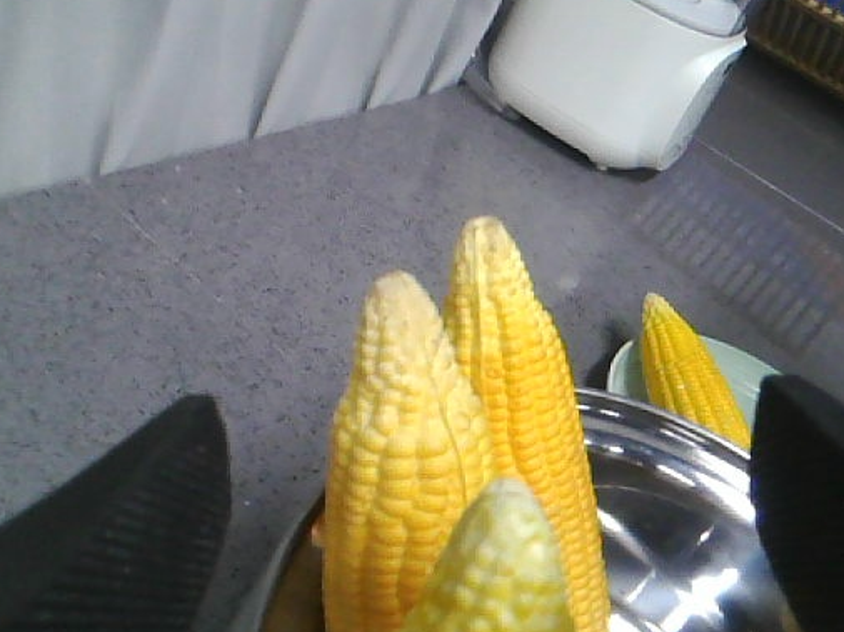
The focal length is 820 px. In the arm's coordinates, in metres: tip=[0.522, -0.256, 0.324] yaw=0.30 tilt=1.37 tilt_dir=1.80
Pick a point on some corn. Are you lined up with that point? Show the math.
Corn: pixel (491, 609)
Spot straight below the gripper: (425, 546)
Offset right in the picture ~ 0.011 m
Offset up in the picture ~ -0.010 m
Picture right, in the arm's axes = (cos(yaw), sin(yaw)) = (cos(0.30), sin(0.30)) = (0.955, 0.296)
Picture up, in the arm's axes = (-sin(yaw), cos(yaw)) = (-0.296, 0.955)
Move = offset right * picture right + offset up * picture up = 0.011 * (0.955, 0.296) + (-0.010) * (-0.296, 0.955) = (0.013, -0.006) m
Target = tip + move = (0.522, -0.256) + (0.013, -0.006) = (0.535, -0.262) m
Length of the move = sqrt(0.013**2 + (-0.006)**2) = 0.014 m
Lined up (within 0.02 m)? 0.014 < 0.02, so yes
